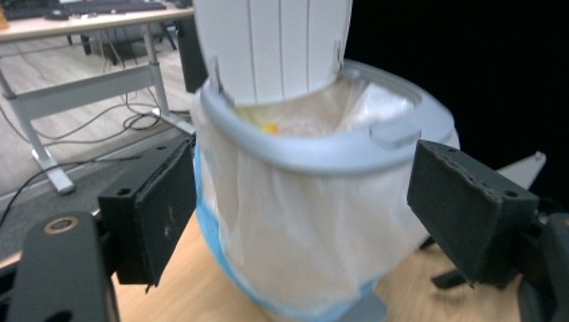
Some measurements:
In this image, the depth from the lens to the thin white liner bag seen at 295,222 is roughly 7.8 inches.
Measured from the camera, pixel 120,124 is 79.2 inches away.
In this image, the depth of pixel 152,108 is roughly 87.6 inches.
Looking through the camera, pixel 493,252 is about 2.8 inches away.
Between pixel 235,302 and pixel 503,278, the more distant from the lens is pixel 235,302.
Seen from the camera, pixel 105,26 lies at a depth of 47.7 inches.
